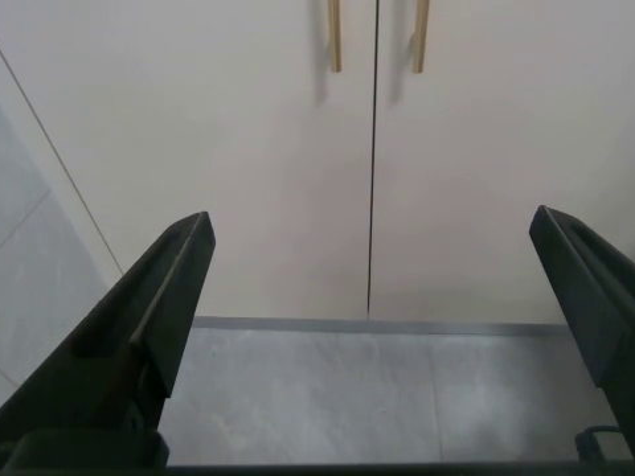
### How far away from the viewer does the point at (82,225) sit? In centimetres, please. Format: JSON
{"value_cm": 64.5}

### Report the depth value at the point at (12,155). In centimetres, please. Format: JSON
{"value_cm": 53.8}

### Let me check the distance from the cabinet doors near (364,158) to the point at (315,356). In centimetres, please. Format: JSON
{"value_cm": 47.0}

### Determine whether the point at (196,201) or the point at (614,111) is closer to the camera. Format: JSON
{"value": "point at (614,111)"}

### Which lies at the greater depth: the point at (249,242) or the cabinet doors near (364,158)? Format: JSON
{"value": "point at (249,242)"}

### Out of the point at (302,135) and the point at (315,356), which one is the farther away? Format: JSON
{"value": "point at (315,356)"}

